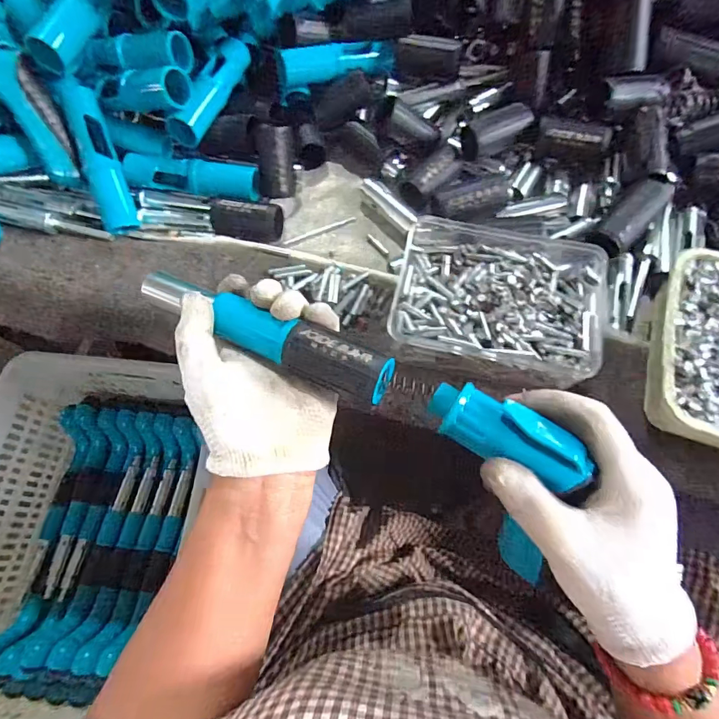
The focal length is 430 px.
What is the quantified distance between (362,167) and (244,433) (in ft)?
1.092

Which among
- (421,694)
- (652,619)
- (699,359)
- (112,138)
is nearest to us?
(652,619)

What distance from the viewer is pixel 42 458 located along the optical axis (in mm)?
747

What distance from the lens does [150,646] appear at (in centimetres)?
27.0

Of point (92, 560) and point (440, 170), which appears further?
point (92, 560)

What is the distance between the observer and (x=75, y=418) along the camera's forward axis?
0.763 meters

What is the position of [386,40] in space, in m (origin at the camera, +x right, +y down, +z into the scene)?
(0.026, -0.301, 0.409)

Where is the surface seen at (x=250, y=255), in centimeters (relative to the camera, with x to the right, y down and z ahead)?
(-9.4, -9.0, 37.4)

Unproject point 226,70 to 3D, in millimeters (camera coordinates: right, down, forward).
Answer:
(-122, -265, 397)

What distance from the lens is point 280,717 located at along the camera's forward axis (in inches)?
8.46

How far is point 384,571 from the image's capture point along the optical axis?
469 millimetres

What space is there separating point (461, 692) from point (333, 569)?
0.199 metres

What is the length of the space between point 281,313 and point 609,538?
0.208m

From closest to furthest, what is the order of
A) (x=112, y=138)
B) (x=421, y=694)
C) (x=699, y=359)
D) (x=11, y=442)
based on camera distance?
(x=421, y=694)
(x=699, y=359)
(x=112, y=138)
(x=11, y=442)

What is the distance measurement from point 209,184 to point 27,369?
53.3 cm

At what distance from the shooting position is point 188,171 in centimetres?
38.5

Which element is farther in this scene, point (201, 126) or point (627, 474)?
point (201, 126)

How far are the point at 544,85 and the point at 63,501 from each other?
37.26 inches

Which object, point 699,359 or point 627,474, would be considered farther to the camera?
point 699,359

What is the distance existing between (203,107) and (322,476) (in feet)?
1.254

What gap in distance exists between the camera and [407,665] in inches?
11.10

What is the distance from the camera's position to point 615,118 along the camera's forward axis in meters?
0.386

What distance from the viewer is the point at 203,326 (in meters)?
0.259
